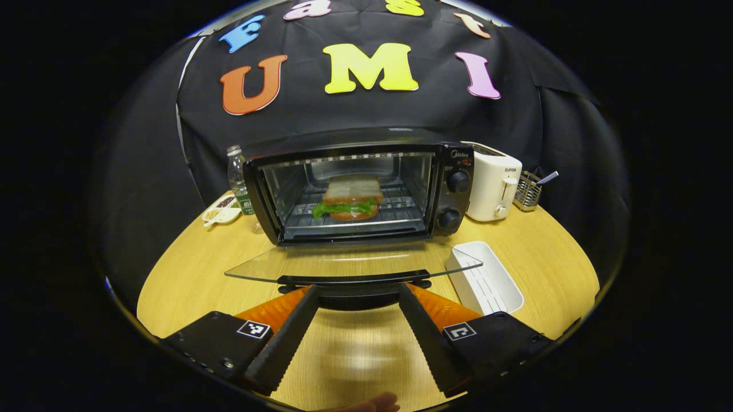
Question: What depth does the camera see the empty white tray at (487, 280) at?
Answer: Roughly 22.0 cm

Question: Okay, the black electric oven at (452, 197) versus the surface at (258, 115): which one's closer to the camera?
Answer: The black electric oven at (452, 197)

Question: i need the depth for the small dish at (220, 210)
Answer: Roughly 44.0 cm

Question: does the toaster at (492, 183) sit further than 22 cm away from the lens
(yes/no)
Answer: Yes

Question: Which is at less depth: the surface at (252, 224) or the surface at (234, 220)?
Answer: The surface at (252, 224)

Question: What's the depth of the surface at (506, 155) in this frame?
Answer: Roughly 32.2 cm

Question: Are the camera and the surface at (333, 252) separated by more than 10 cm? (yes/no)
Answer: Yes

